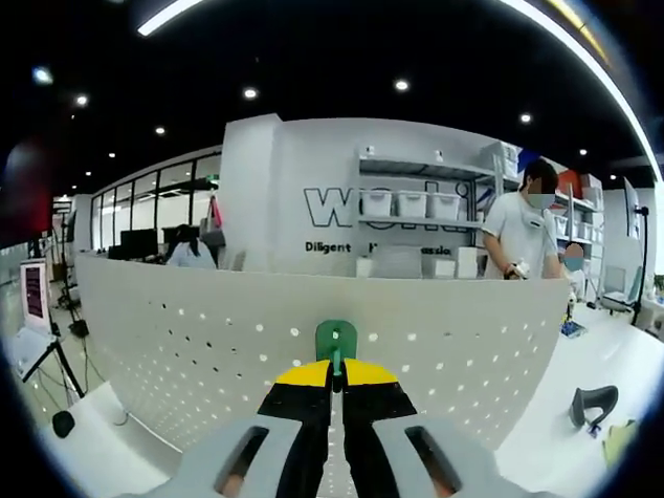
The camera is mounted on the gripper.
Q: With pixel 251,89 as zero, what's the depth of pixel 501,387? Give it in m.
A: approx. -1.63 m
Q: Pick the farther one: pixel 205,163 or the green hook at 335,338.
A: pixel 205,163
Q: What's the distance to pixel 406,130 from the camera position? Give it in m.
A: approx. 2.37 m
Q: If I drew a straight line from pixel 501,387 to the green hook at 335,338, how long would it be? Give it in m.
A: approx. 0.16 m
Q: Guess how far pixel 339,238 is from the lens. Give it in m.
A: approx. 2.53 m
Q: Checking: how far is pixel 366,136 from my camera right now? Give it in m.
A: approx. 2.41 m
